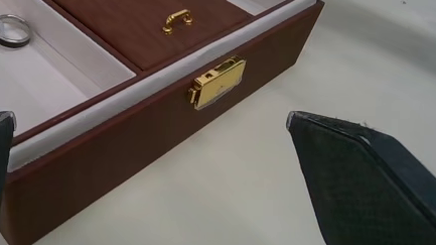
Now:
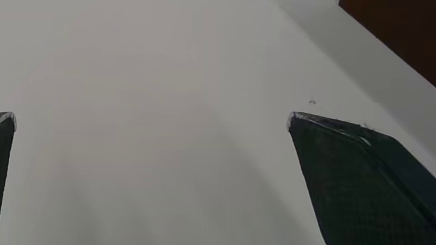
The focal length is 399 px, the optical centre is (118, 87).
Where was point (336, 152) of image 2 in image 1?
on the gripper
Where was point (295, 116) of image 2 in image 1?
on the gripper
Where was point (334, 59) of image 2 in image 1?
out of view
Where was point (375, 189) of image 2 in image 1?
on the gripper
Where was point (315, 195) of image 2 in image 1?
on the gripper
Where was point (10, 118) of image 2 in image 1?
on the gripper
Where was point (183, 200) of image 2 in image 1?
out of view
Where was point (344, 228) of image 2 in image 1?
on the gripper
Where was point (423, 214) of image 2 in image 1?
on the gripper
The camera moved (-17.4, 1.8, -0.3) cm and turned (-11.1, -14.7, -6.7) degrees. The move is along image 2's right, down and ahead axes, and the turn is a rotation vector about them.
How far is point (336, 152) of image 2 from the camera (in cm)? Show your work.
Same point in image 1: it moves with the camera, so can't triangulate
Estimated depth: about 8.0 cm
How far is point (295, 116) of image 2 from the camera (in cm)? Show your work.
Same point in image 1: it moves with the camera, so can't triangulate
Estimated depth: about 9.7 cm
